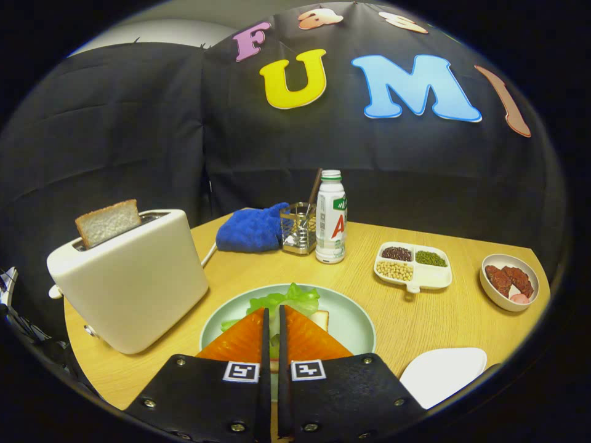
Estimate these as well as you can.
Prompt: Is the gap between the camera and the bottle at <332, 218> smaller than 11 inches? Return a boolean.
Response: false

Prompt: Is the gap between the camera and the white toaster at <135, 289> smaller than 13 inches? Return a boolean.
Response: true

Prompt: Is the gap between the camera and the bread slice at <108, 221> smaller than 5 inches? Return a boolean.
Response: false

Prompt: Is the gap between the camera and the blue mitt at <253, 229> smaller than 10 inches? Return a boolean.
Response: false

